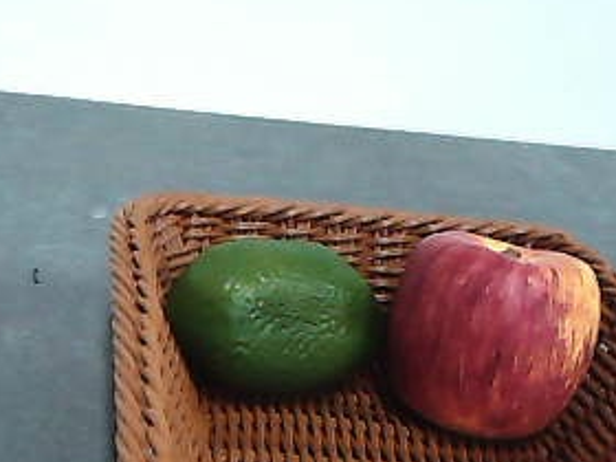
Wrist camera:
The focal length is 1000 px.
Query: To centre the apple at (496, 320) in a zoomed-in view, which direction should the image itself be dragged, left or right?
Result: left
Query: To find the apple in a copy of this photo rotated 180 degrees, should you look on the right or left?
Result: left
